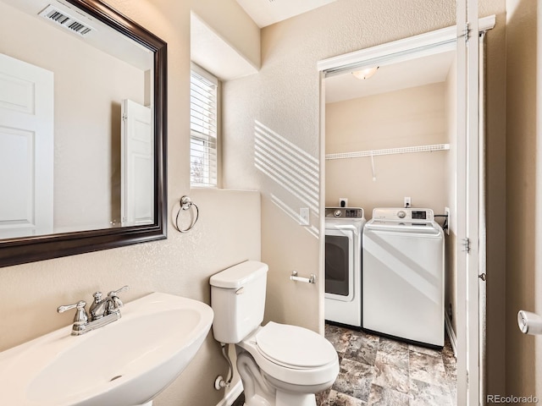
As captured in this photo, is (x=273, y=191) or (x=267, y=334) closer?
(x=267, y=334)

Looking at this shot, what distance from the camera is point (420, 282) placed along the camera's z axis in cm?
211

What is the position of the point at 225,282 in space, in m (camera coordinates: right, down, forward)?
(-0.24, 0.43, 1.35)

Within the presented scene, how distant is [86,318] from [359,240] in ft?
6.98

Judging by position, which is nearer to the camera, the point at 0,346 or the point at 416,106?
the point at 0,346

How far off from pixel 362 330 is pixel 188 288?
1889mm

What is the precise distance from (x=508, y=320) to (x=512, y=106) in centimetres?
101

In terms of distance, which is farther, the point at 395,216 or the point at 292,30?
the point at 395,216

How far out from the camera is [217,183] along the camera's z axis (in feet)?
6.53

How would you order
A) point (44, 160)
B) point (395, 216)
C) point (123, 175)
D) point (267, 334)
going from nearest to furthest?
point (44, 160) → point (123, 175) → point (267, 334) → point (395, 216)

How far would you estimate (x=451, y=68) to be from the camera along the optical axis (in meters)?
2.30

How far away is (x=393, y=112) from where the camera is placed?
2904mm

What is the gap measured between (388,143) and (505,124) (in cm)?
173

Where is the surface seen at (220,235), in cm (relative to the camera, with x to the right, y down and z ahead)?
(-31, 20, 152)

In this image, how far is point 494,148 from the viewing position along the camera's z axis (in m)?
1.25

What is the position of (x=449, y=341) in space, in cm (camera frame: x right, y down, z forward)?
(158, 123, 222)

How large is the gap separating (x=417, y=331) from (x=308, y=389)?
144 centimetres

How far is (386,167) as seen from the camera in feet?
9.62

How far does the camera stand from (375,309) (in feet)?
7.59

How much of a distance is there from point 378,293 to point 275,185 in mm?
1410

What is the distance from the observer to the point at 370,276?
2328 millimetres

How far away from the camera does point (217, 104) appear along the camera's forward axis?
200 centimetres

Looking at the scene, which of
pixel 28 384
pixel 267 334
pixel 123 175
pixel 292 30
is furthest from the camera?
pixel 292 30
